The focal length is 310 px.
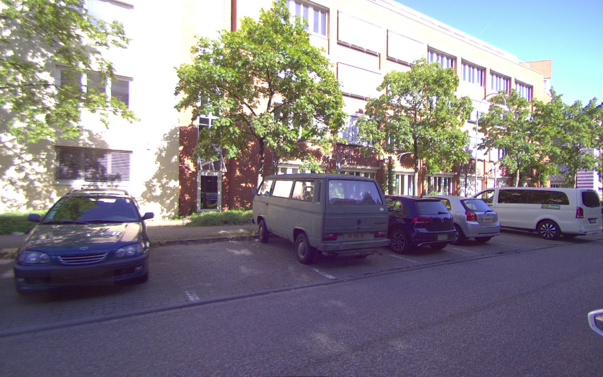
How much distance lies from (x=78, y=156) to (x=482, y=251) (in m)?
16.3

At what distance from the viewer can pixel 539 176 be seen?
33.8 metres

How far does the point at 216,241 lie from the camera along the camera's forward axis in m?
8.60

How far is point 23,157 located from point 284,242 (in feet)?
39.7

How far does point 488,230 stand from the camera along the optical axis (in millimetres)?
9406

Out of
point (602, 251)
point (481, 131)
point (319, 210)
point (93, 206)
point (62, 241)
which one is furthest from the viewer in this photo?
point (481, 131)

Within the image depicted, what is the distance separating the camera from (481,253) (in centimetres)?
812

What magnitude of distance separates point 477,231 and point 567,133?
2633 cm

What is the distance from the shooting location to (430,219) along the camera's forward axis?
7.81m

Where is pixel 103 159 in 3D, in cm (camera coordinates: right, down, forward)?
(-932, -140, 1438)

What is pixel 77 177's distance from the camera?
13.9m

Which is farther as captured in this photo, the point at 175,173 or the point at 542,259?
the point at 175,173

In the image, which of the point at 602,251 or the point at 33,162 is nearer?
the point at 602,251

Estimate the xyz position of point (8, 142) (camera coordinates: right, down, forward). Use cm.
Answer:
(-1202, -188, 1261)

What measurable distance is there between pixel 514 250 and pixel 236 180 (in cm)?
1331

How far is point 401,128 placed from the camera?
53.9ft

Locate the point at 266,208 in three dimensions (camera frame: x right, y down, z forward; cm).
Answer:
(-99, 47, 830)

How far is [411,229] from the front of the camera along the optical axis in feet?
25.0

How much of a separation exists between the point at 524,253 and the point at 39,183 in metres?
17.9

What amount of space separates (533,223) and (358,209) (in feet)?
29.1

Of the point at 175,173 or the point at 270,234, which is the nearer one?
the point at 270,234

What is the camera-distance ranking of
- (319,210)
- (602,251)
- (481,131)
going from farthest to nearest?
(481,131) > (602,251) > (319,210)

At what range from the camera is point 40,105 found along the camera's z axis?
11.4m
